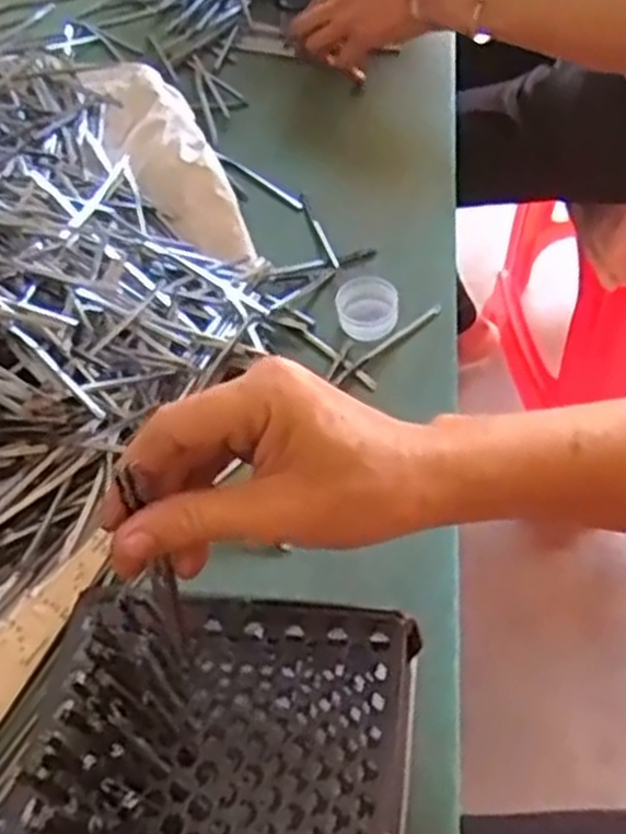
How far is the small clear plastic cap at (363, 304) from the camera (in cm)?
57.5
